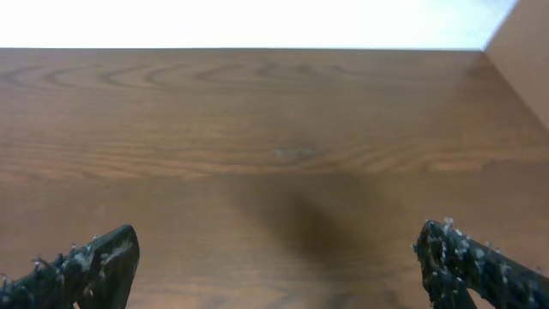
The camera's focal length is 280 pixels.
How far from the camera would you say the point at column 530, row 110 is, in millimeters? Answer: around 571 mm
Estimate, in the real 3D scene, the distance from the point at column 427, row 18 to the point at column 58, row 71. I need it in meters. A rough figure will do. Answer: around 0.81 m
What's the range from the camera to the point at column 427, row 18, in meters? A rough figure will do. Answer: around 0.62 m
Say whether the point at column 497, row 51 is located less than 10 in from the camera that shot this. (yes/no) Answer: no
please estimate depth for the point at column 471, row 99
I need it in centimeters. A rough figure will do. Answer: around 58 cm
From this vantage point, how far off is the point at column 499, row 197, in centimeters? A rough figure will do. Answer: around 45 cm
